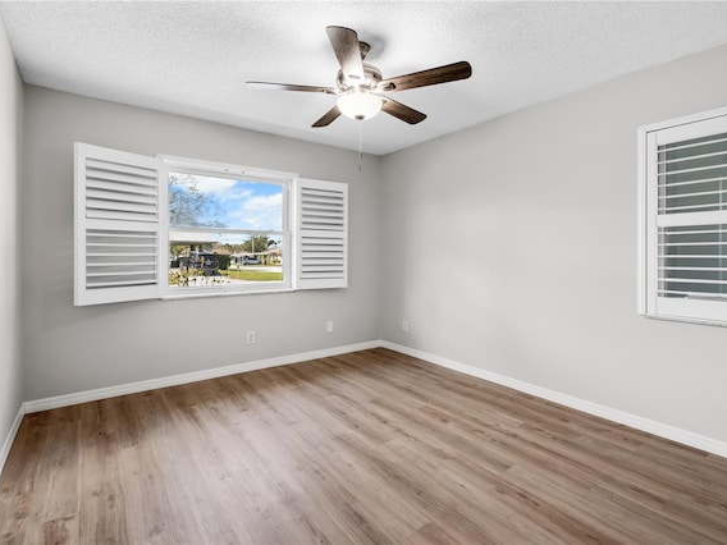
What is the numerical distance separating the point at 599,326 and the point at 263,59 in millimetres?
3093

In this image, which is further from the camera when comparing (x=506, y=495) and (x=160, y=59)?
(x=160, y=59)

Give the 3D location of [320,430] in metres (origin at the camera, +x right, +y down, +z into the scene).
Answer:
(-0.30, 1.11, 2.78)

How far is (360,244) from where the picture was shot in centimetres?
499

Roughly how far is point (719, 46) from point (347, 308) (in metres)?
3.88

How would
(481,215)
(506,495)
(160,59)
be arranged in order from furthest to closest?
(481,215), (160,59), (506,495)

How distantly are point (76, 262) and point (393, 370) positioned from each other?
295 cm

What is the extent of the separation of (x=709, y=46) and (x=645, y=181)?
838 mm

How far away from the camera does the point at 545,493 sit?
205 cm

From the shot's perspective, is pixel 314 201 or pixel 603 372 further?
pixel 314 201

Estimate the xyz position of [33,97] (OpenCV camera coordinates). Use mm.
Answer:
(-2505, -1328, 3010)

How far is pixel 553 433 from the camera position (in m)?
2.72

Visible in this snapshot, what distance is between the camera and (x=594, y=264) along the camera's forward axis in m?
3.04

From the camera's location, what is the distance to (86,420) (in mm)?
2904

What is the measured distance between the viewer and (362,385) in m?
3.69

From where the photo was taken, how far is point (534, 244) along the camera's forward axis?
3.45 meters

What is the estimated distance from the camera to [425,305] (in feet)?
14.9

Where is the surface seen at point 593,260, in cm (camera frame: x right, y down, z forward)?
(177, -9, 305)

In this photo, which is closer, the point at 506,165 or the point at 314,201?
the point at 506,165

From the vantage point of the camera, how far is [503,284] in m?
3.70

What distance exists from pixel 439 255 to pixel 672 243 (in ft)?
6.90

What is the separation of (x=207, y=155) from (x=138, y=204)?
853 millimetres

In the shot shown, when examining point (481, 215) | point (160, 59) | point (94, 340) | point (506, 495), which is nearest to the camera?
point (506, 495)
